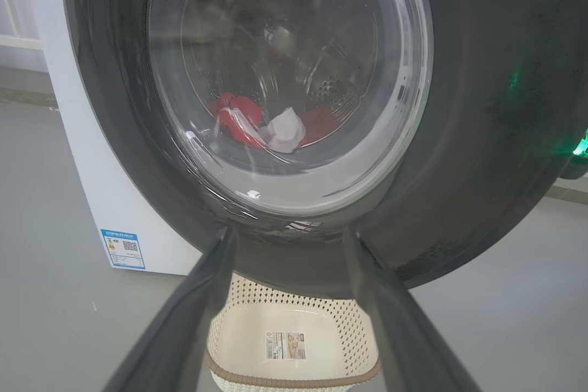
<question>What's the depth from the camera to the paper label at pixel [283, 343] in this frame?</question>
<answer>511 millimeters</answer>
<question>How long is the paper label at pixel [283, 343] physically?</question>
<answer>78 millimeters</answer>
